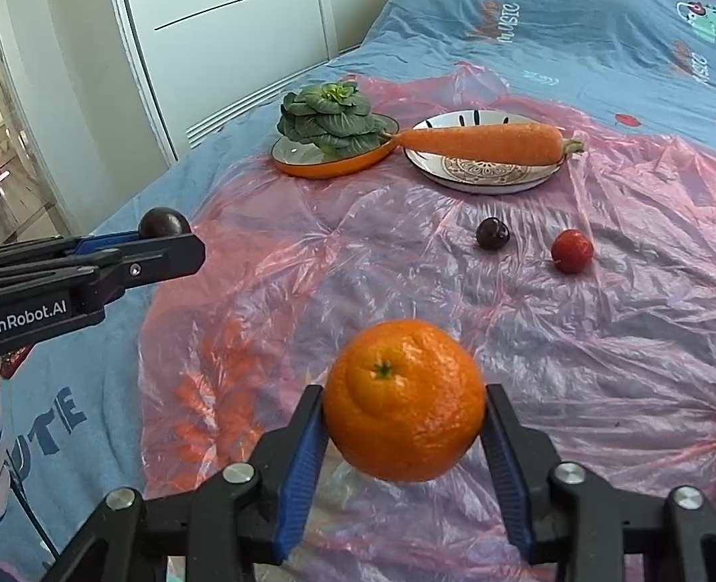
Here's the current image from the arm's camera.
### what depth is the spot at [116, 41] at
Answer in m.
About 0.731 meters

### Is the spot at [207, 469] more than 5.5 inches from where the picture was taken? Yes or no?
Yes

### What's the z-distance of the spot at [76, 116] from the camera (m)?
About 1.123 meters

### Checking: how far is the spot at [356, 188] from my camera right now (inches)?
About 16.9 inches

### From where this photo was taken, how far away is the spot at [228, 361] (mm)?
About 297 millimeters

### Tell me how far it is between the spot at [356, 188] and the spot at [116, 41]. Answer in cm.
About 82.1 centimeters

